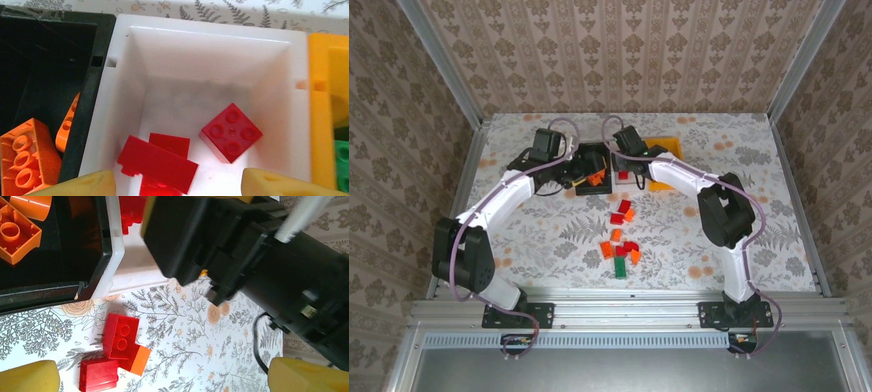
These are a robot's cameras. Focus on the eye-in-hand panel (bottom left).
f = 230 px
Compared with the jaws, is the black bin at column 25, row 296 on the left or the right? left
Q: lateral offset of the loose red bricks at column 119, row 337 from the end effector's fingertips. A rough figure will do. left: 5 centimeters
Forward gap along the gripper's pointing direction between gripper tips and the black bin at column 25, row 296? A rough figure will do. 9 centimeters
